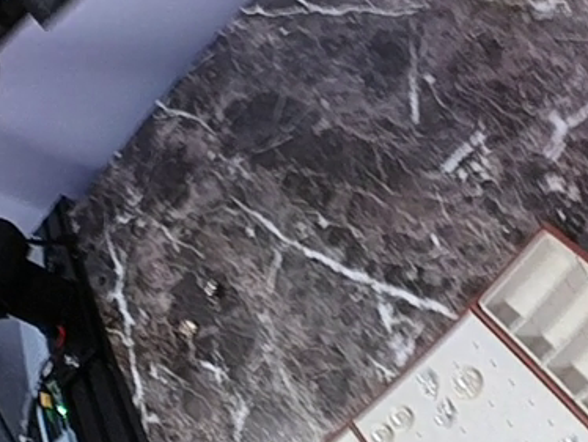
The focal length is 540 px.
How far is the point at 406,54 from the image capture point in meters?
0.430

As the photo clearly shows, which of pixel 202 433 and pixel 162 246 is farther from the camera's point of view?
pixel 162 246

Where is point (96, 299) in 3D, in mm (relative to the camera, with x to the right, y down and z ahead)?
(-205, 82, 531)

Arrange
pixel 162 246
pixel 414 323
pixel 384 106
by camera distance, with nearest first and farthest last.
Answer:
1. pixel 414 323
2. pixel 384 106
3. pixel 162 246

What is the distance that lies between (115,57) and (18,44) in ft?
0.422

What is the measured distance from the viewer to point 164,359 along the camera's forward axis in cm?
42.6

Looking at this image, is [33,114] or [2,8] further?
[33,114]

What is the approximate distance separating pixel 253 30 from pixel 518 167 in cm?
39.1

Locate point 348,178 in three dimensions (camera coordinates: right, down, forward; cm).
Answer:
(4.1, -3.2, 40.4)

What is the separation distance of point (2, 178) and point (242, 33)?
364mm

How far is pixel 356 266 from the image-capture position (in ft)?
1.182

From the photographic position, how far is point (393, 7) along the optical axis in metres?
0.472

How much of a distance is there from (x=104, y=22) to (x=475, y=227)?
0.523m

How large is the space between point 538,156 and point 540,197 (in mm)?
30

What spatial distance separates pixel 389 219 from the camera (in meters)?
0.363

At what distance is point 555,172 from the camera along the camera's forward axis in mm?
302

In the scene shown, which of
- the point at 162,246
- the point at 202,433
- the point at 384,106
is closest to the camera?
the point at 202,433

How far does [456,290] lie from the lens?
1.007 feet

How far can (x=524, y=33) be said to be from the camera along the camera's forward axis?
1.195ft

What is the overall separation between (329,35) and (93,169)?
37.9cm

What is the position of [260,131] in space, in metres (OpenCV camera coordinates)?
(-0.031, -0.084, 0.498)

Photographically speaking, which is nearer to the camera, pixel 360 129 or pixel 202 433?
pixel 202 433

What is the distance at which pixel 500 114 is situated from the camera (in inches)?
13.63
